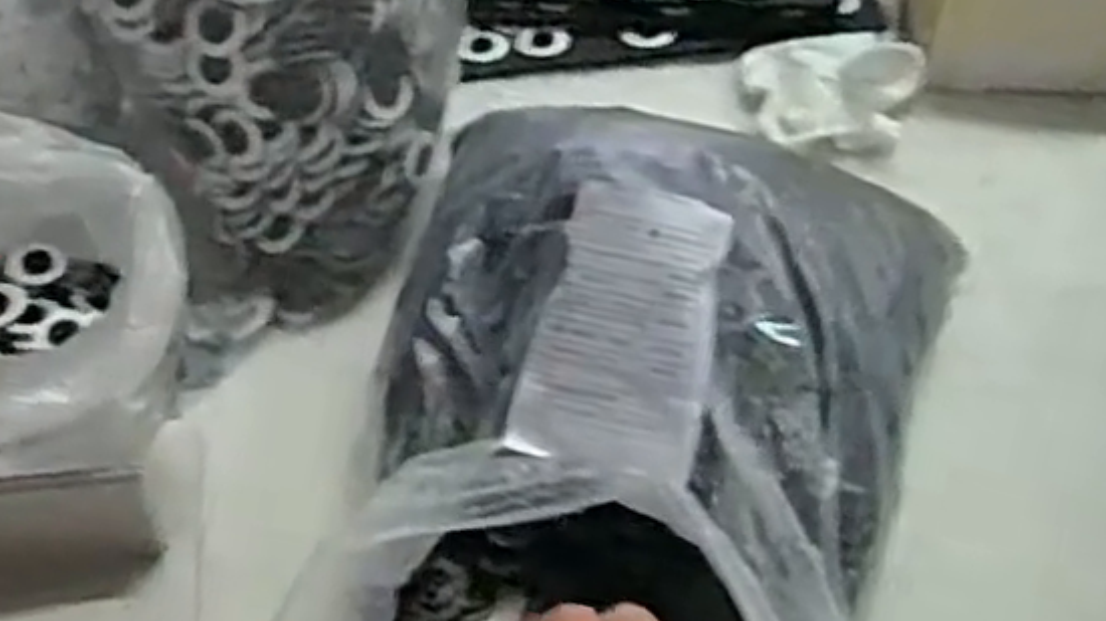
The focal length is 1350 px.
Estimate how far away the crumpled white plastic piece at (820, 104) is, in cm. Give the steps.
Endpoints: (736, 84), (923, 84)
True span ≈ 10.5 cm
Span in the image = 923 - 736 = 187 px
Distance = focal length · true span / span in the image = 1350 · 10.5 / 187 = 75.8 cm
